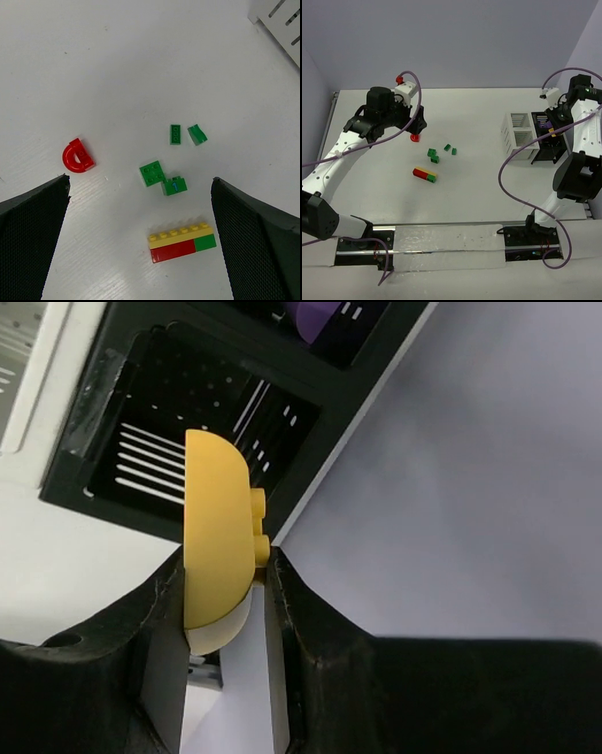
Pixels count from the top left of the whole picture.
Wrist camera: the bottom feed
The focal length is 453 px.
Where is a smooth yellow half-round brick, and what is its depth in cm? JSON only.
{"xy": [216, 532], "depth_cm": 12.8}
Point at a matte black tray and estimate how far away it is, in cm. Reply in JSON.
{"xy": [247, 320], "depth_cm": 16.3}
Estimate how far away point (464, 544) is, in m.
0.263
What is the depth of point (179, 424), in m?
0.289
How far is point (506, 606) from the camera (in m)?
0.230
